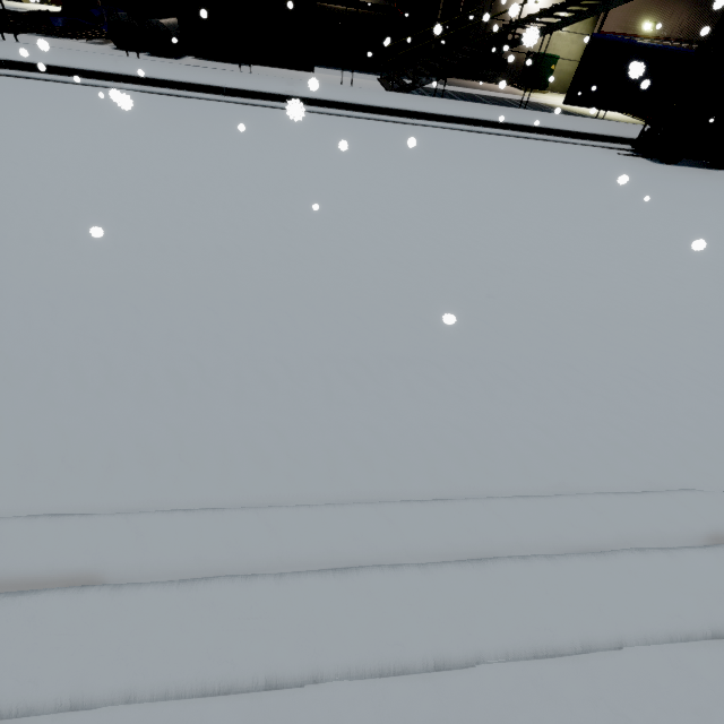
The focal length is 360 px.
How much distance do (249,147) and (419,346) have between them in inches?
230

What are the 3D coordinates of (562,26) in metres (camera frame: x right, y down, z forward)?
(6.55, -10.95, 11.81)

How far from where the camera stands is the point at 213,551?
1783mm

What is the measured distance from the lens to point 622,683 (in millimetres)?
1457

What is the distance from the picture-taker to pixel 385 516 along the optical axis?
2.00 m

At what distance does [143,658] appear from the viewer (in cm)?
131

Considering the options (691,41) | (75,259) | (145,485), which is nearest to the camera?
(145,485)

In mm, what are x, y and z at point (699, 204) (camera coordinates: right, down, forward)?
(7138, -3336, 7652)

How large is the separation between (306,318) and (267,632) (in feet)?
7.86

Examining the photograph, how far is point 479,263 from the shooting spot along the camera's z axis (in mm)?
4492

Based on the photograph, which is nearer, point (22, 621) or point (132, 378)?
point (22, 621)

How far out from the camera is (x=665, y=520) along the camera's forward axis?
2.19 m

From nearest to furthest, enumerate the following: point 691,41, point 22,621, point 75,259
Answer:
point 22,621 → point 75,259 → point 691,41

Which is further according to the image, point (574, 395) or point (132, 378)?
point (574, 395)

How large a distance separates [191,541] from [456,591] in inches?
50.8

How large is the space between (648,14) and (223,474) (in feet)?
79.1

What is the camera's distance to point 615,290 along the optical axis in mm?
4418

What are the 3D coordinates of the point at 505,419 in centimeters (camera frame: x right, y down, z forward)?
(107, 43, 272)

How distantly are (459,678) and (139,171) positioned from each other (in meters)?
6.69

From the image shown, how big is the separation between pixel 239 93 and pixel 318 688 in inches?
467

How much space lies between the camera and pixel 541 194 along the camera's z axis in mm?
6816

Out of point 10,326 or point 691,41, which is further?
point 691,41

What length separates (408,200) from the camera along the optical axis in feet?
18.8
